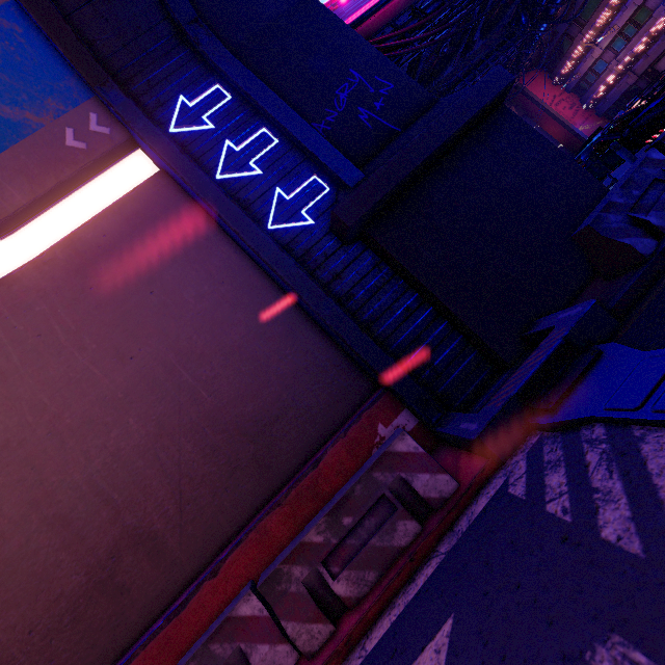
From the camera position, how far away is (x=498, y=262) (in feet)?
18.9

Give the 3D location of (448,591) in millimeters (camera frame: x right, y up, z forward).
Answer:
(1037, -2321, 2977)

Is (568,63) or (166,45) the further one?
(568,63)

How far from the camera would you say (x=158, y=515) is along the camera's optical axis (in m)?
5.39

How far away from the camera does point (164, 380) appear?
5.99 m

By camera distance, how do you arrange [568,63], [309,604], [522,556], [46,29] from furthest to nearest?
[568,63], [46,29], [309,604], [522,556]

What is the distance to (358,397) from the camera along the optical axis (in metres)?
6.14

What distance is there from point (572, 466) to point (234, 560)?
4581mm

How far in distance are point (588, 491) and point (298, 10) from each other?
9.91 m

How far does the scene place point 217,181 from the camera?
250 inches

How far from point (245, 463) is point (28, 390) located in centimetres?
391

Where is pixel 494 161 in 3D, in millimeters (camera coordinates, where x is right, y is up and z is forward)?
(2997, 3171, 6168)

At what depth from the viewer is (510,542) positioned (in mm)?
2857

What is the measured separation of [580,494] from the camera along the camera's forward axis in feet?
8.82

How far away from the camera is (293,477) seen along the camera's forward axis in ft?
18.6

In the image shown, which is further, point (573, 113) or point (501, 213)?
point (573, 113)

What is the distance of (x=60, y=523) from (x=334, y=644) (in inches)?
182

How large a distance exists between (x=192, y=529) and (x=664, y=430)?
20.0 ft

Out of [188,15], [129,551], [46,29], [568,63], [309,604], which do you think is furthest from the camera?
[568,63]

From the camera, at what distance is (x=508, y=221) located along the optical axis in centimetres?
593

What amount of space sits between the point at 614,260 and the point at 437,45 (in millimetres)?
21606

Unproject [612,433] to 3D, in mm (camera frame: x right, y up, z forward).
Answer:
(2462, -891, 2924)
